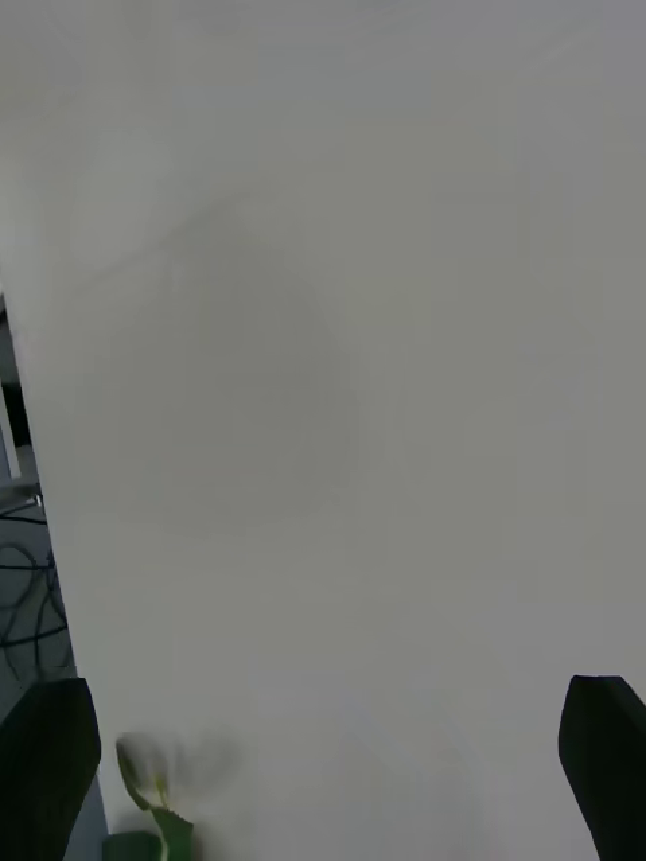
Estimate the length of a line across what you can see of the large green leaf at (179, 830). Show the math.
True span ≈ 1.9 cm
Edge pixels: (164, 836), (193, 826)
Span in the image = √((193 − 164)² + (836 − 826)²) = 31 px
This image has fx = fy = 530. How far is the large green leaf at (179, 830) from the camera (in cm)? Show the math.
Distance from the camera = focal length × true span ÷ span in the image = 530 × 1.9 ÷ 31 = 32.5 cm
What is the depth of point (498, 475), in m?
0.27
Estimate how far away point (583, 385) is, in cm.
25.2
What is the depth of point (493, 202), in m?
0.27
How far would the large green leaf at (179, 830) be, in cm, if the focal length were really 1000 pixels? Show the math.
Distance from the camera = focal length × true span ÷ span in the image = 1000 × 1.9 ÷ 31 = 61.3 cm
